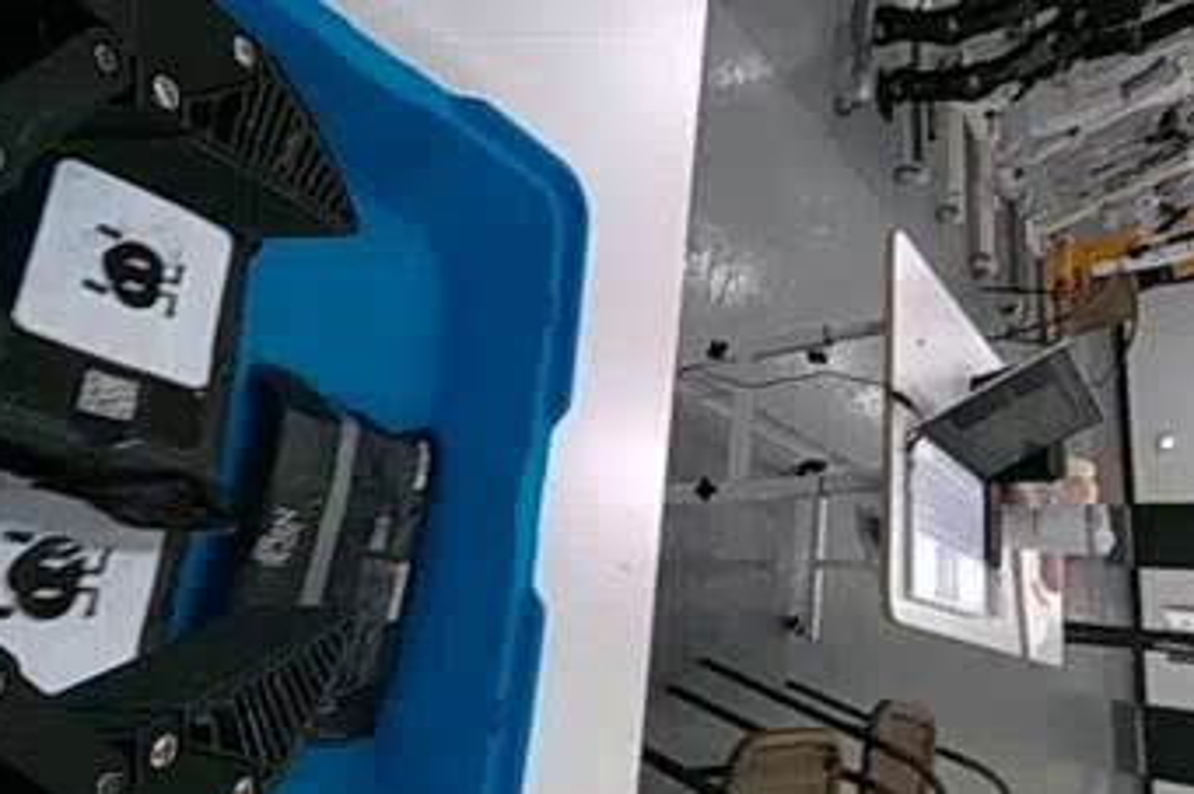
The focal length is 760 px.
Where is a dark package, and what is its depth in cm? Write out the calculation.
Pixel: (337, 473)
Opposite edges: (239, 548), (410, 563)
Span in pixels = √((410 - 239)² + (563 - 548)²) = 172 px
Physical span ≈ 7.1 cm
Distance = focal length · physical span / span in pixels = 760 · 7.1 / 172 = 31.4 cm
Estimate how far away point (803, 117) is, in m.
2.63
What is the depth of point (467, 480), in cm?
35.1
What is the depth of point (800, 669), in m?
2.30
